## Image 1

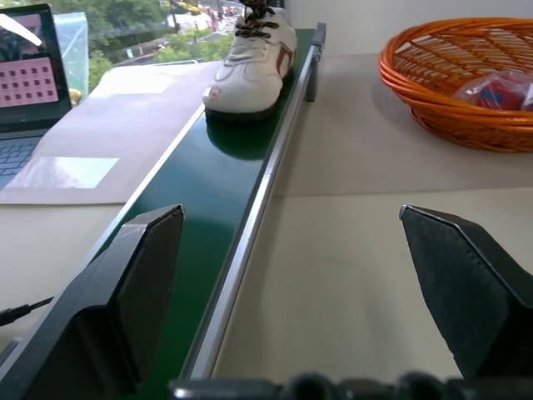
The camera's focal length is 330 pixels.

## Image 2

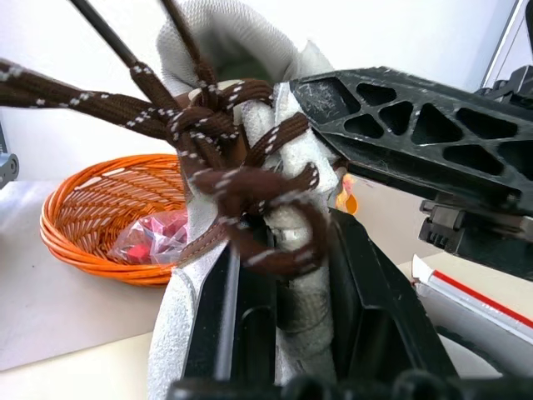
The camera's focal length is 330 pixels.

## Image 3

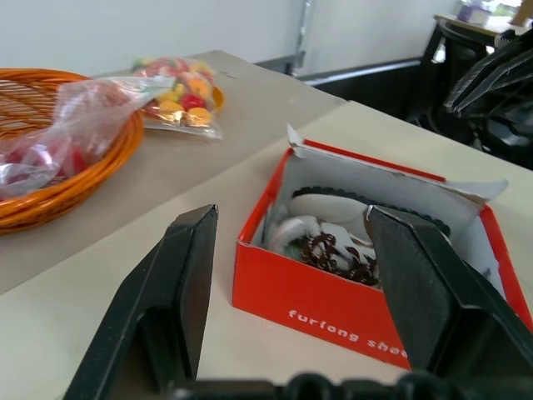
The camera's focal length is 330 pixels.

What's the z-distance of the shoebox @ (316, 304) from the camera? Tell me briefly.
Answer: 22.2 cm, roughly.
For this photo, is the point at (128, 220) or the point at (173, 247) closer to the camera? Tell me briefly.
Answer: The point at (173, 247), it seems.
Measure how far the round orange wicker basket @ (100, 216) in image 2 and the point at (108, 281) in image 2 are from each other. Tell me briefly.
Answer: ~10.2 cm
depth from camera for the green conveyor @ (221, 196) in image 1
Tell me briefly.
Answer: It's roughly 21.2 cm from the lens.
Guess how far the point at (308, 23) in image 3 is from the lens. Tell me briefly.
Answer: That's 106.8 cm.
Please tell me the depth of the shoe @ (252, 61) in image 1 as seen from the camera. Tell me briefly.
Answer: Close to 29.4 cm.
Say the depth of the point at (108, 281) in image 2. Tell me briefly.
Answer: 36.8 cm.
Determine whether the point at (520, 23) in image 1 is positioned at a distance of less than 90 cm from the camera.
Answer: Yep.
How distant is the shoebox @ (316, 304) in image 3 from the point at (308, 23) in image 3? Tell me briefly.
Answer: About 107.3 cm.
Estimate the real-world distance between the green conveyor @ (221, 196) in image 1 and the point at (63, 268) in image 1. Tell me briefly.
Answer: I get 15.4 cm.
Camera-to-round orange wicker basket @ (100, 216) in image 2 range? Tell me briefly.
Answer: The depth is 43.0 cm.
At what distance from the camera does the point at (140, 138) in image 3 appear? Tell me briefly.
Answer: Its depth is about 33.6 cm.
